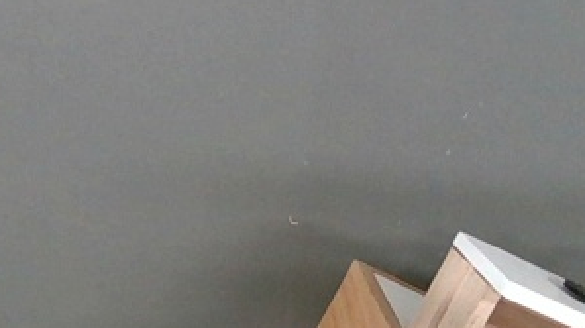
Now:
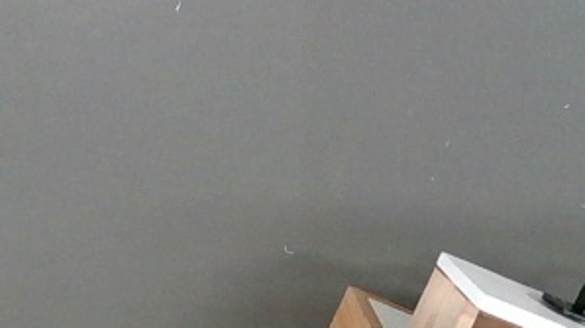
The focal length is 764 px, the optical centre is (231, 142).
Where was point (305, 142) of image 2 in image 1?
[316, 107]
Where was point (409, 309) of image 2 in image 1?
[420, 288]
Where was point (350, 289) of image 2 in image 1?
[356, 263]
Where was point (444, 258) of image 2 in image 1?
[462, 238]
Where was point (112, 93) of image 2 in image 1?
[115, 47]
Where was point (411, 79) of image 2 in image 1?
[432, 46]
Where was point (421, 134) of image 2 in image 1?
[438, 104]
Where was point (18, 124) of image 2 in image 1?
[13, 76]
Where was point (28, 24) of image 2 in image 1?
out of view
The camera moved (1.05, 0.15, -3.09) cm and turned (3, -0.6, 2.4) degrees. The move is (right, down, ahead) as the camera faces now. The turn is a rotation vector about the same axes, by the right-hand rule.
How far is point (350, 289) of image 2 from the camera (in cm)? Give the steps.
Same point in image 1: (356, 263)
Lens distortion: small
Without the rotation = (356, 263) rotated by (-3, 0.6, -2.4) degrees = (371, 299)
Shift in x = 371 - 350 = 21 px
Pixels from centre = 371 - 231 = 140 px
Depth = (focal length * move right - pixels from centre * move ahead) / shift = (764 * 1.05 - 140 * (-3.09)) / 21 = (802.2 - (-432.6)) / 21 = 1234.8 / 21 = 58.8 cm
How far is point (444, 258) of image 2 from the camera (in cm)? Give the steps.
Same point in image 1: (462, 238)
Lens distortion: small
Without the rotation = (462, 238) rotated by (-3, 0.6, -2.4) degrees = (477, 269)
Shift in x = 477 - 444 = 33 px
Pixels from centre = 477 - 231 = 246 px
Depth = (focal length * move right - pixels from centre * move ahead) / shift = (764 * 1.05 - 246 * (-3.09)) / 33 = (802.2 - (-760.14)) / 33 = 1562.34 / 33 = 47.3 cm
